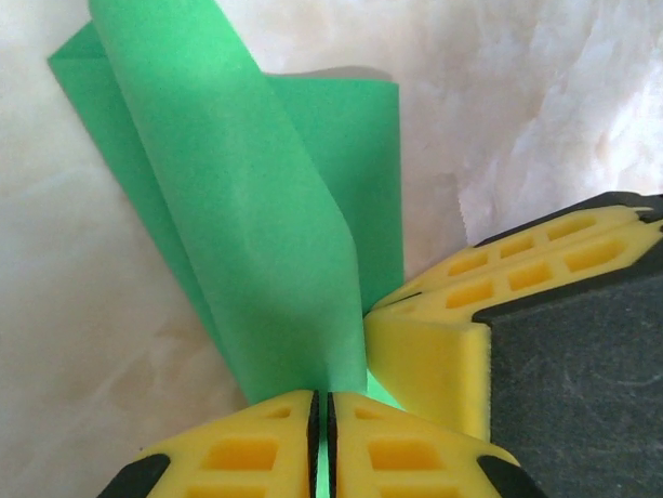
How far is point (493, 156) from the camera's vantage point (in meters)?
0.135

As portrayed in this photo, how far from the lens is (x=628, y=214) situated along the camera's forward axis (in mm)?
91

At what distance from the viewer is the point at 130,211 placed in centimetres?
7.7

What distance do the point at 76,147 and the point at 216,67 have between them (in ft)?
0.091

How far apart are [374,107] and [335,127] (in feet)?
0.044

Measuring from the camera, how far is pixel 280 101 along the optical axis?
0.293 ft

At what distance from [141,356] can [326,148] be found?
0.057 m

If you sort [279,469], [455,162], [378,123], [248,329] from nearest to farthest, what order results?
[279,469]
[248,329]
[378,123]
[455,162]

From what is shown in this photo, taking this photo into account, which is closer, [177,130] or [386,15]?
[177,130]

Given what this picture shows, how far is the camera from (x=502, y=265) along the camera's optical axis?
0.096m

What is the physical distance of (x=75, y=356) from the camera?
0.073 meters

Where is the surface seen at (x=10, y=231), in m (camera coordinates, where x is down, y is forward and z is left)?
(-0.003, 0.067, 0.052)

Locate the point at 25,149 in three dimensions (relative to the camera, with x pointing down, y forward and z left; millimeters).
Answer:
(-16, 67, 50)

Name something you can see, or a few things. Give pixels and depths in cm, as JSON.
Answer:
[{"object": "paper", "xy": [253, 208], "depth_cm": 7.6}]

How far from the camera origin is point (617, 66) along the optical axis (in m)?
0.175

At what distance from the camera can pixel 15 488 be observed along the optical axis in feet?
0.230

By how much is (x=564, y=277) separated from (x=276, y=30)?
0.248 ft

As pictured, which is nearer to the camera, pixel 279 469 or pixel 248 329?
pixel 279 469
